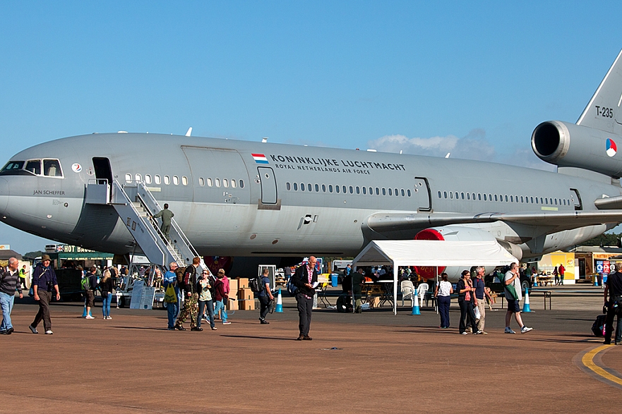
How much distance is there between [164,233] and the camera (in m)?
26.8

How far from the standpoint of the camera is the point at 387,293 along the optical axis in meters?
29.3

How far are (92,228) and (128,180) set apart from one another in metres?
1.88

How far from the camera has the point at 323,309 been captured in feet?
95.6

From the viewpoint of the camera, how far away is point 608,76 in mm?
41171

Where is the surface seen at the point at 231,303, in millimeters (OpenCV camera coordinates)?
(-2607, 3189, 28816)

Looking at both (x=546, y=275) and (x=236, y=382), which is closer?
(x=236, y=382)

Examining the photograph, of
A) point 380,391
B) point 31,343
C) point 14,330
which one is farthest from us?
point 14,330

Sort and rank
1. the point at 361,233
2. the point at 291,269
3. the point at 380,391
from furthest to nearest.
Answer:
the point at 291,269 → the point at 361,233 → the point at 380,391

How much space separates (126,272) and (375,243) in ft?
38.4

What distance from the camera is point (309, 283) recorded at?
55.0ft

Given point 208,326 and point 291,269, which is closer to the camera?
point 208,326

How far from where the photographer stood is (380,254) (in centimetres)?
2671

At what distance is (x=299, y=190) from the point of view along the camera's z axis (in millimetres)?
30054

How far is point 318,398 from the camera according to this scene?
29.8 feet

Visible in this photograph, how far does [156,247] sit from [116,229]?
6.15ft

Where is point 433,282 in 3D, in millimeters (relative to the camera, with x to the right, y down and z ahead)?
(4230, 2602, 30012)

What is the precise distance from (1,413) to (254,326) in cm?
1249

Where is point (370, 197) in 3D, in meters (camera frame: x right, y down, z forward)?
(2.19, -0.34, 32.19)

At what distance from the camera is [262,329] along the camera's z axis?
19531mm

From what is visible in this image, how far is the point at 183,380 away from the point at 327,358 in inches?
121

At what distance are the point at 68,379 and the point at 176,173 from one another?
17198 millimetres
